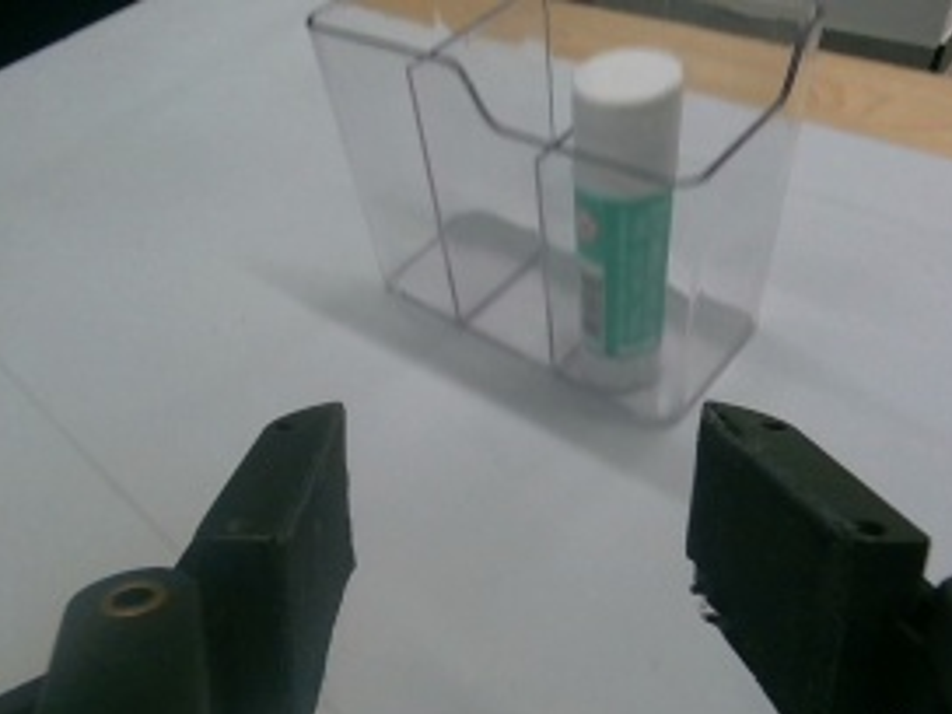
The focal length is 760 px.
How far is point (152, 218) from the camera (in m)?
0.355
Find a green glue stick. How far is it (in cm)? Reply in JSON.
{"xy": [628, 78], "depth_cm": 17.5}
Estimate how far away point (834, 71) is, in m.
0.383
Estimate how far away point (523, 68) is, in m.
0.238
